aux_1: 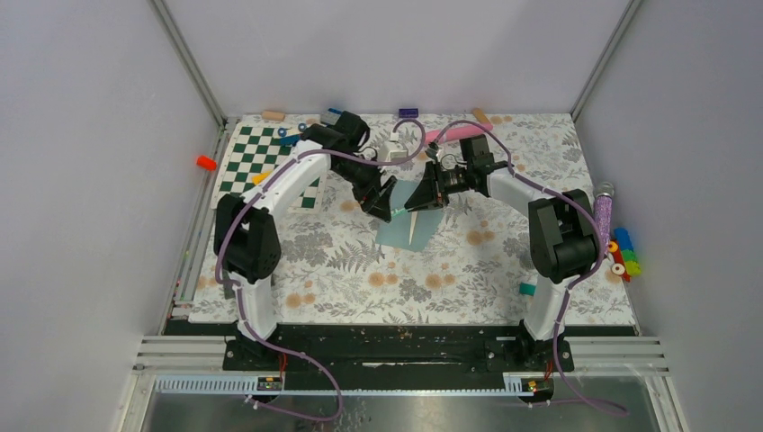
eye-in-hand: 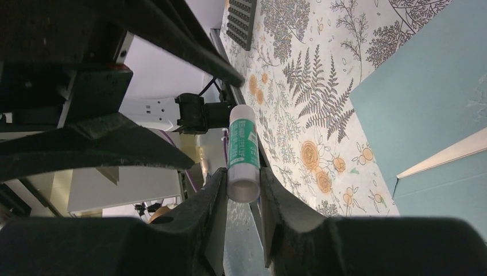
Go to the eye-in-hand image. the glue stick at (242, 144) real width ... 0.019 m.
